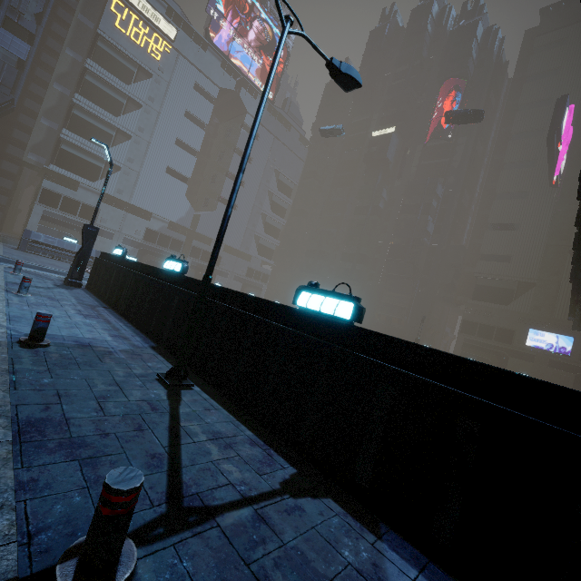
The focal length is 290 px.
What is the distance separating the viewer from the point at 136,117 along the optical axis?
52.1 m

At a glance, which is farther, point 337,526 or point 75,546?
point 337,526

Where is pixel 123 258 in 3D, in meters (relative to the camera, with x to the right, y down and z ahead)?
(-6.91, -1.34, 12.05)

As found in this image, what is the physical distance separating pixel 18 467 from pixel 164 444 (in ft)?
4.31

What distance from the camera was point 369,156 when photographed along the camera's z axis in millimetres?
70125

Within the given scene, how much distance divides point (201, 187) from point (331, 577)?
262ft

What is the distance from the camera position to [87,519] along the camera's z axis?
2.21m

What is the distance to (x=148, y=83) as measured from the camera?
52.4m

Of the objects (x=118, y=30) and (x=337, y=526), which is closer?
(x=337, y=526)

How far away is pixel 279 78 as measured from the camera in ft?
234

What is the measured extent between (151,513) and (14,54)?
192ft

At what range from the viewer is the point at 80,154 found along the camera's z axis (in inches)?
1886

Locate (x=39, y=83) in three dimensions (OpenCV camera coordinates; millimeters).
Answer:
(-46578, -38324, 53906)

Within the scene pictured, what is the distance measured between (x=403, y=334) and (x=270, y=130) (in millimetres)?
57830

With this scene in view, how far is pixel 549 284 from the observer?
153 ft

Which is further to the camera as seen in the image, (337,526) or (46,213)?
(46,213)

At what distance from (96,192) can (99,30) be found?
83.0 feet

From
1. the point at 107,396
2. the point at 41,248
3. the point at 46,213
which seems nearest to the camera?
the point at 107,396

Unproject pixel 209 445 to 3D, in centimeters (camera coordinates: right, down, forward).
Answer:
(-104, 198, 372)

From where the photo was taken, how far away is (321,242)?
76625 mm

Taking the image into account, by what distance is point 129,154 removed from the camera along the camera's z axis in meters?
52.2

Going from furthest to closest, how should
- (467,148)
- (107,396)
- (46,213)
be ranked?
(467,148)
(46,213)
(107,396)

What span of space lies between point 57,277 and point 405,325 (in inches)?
2263
